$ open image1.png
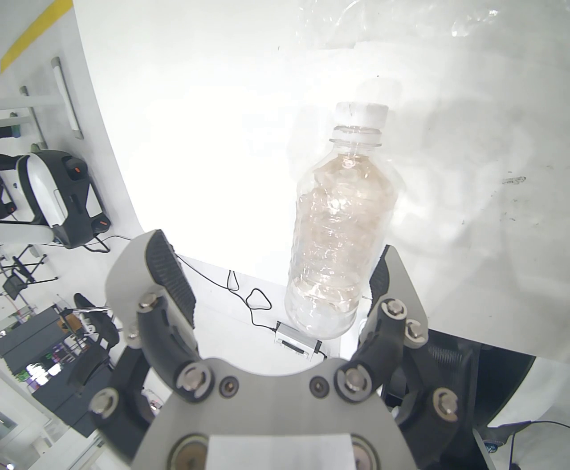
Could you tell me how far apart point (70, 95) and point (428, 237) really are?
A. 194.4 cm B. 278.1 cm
A
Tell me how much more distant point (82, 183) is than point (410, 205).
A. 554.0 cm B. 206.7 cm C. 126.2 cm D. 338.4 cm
C
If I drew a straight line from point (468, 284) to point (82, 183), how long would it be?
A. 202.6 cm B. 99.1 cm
A
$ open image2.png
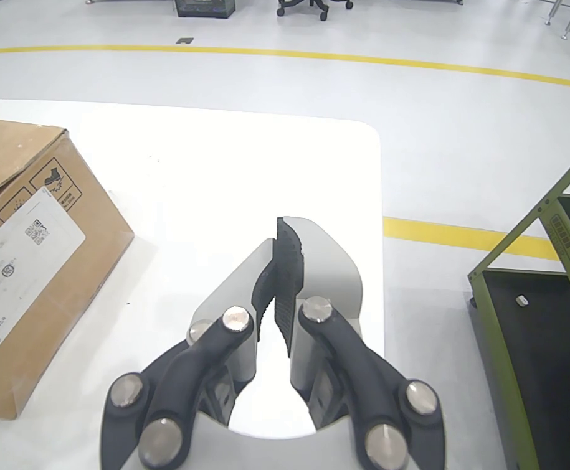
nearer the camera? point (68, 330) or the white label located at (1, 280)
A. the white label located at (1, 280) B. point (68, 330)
A
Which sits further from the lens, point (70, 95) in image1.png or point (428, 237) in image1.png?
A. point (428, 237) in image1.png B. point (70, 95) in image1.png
B
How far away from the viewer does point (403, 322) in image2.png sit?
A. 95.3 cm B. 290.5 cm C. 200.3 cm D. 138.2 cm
A
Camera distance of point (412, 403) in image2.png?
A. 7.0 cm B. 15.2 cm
A
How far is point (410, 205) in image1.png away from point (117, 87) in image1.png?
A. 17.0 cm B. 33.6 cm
B
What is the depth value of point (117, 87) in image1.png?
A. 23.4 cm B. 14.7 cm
A
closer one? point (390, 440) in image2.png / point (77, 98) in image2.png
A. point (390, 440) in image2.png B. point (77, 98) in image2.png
A
